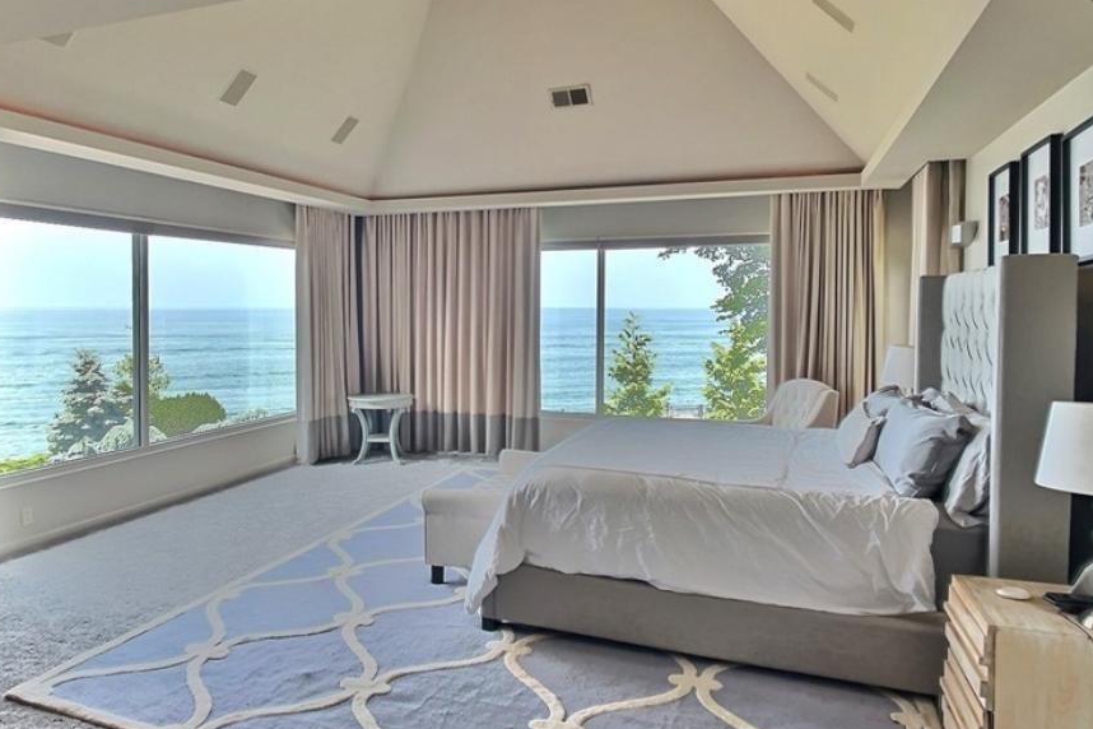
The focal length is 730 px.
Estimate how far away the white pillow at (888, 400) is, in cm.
370.9
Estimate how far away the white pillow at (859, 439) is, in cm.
351.8
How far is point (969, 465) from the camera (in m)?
2.537
